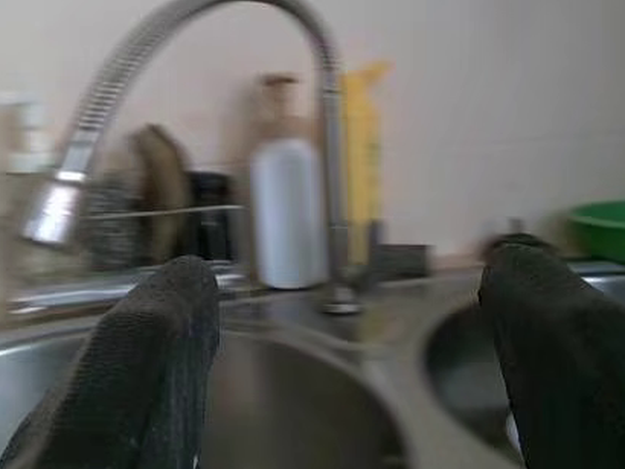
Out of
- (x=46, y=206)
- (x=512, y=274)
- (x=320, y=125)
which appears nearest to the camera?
(x=512, y=274)

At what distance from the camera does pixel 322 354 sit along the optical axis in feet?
1.431

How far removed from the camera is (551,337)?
0.074 m

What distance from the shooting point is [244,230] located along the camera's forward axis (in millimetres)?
542

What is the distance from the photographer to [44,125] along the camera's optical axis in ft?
1.743

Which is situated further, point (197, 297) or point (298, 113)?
point (298, 113)

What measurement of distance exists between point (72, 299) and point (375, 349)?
24.8cm

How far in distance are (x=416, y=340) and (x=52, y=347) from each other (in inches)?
10.83

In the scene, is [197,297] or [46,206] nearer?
[197,297]

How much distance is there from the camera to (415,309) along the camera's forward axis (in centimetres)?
51.8

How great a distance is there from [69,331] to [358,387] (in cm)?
23.5

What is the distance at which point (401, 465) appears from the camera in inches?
12.91

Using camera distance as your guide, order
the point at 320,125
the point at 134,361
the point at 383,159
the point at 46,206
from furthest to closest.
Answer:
the point at 383,159 → the point at 320,125 → the point at 46,206 → the point at 134,361

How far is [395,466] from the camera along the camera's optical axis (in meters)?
0.337

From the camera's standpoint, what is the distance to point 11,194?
0.503 m

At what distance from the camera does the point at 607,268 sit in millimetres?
601

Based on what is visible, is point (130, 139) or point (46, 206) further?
point (130, 139)

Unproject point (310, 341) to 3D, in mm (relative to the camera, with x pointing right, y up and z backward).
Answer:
(-2, -79, -455)

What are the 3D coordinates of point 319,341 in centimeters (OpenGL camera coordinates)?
(0.5, -7.9, -45.5)

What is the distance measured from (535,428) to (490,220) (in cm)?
60.7

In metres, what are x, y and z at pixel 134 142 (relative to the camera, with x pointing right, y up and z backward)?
(-0.146, 0.076, -0.503)

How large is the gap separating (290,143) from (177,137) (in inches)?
4.29

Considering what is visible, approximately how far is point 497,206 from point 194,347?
628 millimetres
